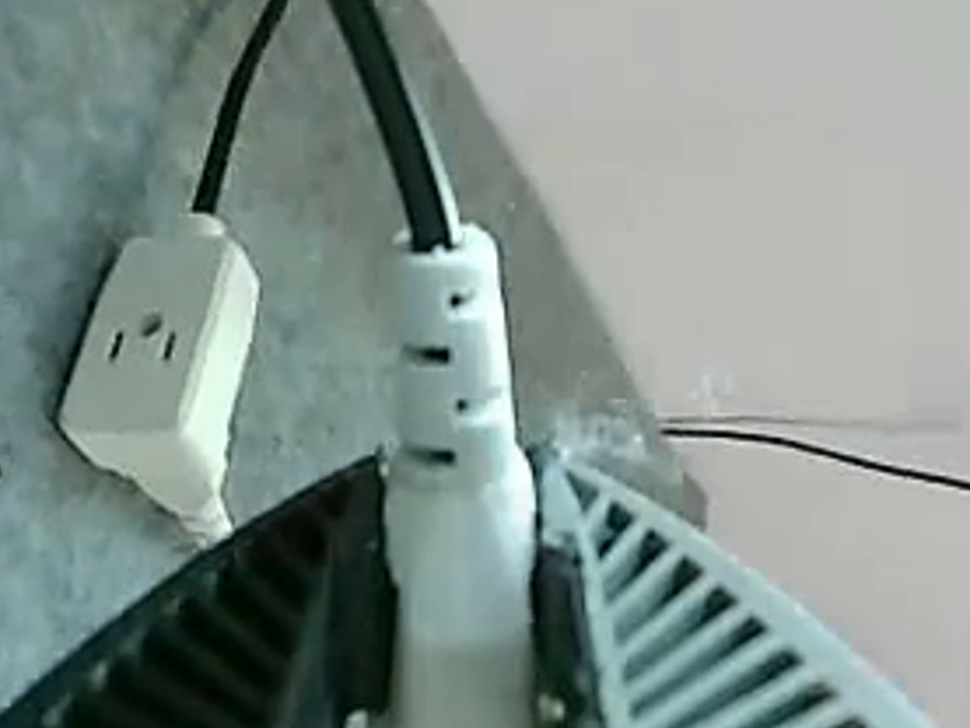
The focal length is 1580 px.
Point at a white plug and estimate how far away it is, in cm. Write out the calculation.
Pixel: (159, 358)
Edges: (75, 362), (238, 382)
Size in the image = √((238 - 75)² + (382 - 362)²) = 164 px
Real size ≈ 3.2 cm
Depth = focal length × real size / size in the image = 1580 × 3.2 / 164 = 30.8 cm
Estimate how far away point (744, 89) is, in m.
0.514
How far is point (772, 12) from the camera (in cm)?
48.7
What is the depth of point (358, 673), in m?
0.118
